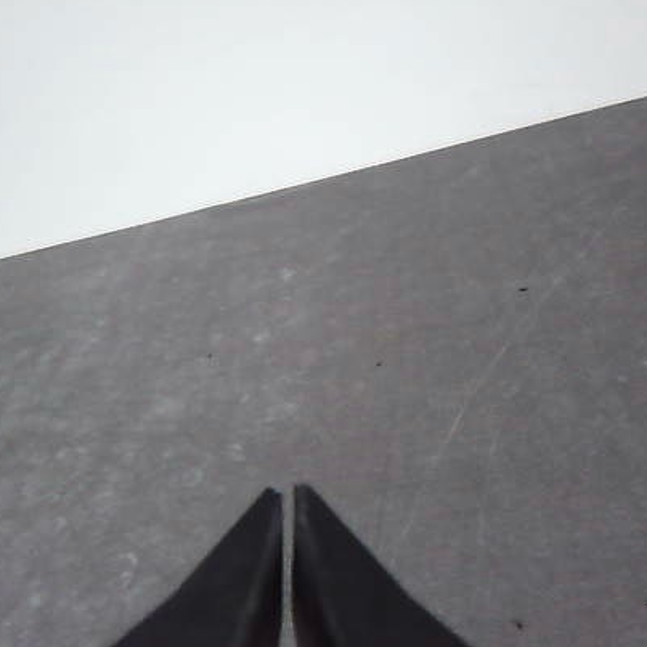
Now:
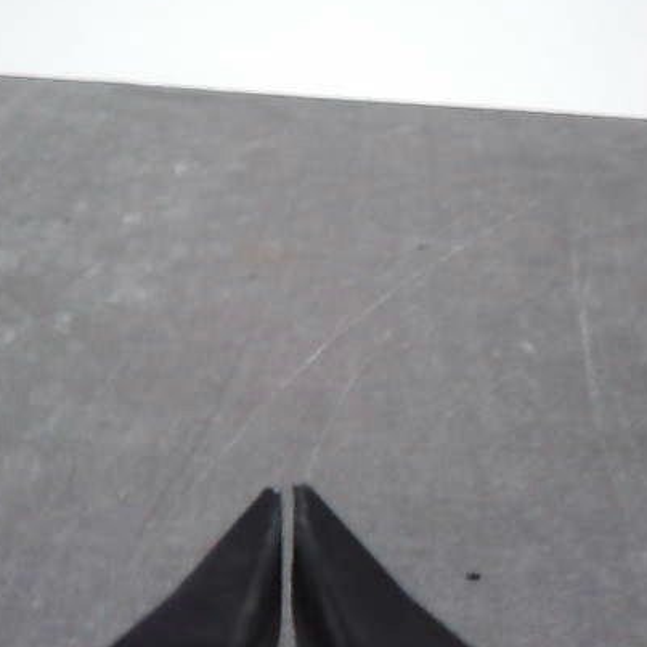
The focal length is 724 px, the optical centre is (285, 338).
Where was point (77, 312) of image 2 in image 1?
[245, 438]
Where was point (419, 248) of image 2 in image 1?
[521, 290]
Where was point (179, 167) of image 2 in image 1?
[285, 274]
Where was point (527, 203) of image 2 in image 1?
[612, 212]
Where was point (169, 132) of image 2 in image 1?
[267, 242]
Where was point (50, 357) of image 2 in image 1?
[236, 485]
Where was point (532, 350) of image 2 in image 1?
out of view
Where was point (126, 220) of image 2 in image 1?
[257, 340]
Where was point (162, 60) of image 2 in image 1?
[242, 176]
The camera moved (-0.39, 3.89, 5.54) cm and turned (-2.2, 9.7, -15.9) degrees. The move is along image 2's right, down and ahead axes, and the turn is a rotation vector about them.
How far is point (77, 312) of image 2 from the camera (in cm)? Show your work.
Same point in image 1: (245, 438)
Lens distortion: small
Corrected for the turn = (245, 438) rotated by (2.2, -9.7, 15.9) degrees = (99, 380)
Shift in y = 380 - 312 = 68 px
Pixels from centre = 380 - 338 = 42 px
Depth = (focal length · move down - pixels from centre · move ahead) / shift = (724 · 3.89 - 42 · 5.54) / 68 = (2816.36 - 232.68) / 68 = 2583.68 / 68 = 38.0 cm
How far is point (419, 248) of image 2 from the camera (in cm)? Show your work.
Same point in image 1: (521, 290)
Lens distortion: small
Corrected for the turn = (521, 290) rotated by (2.2, -9.7, 15.9) degrees = (401, 312)
Shift in y = 312 - 248 = 64 px
Pixels from centre = 312 - 338 = -26 px
Depth = (focal length · move down - pixels from centre · move ahead) / shift = (724 · 3.89 - (-26) · 5.54) / 64 = (2816.36 - (-144.04)) / 64 = 2960.4 / 64 = 46.3 cm
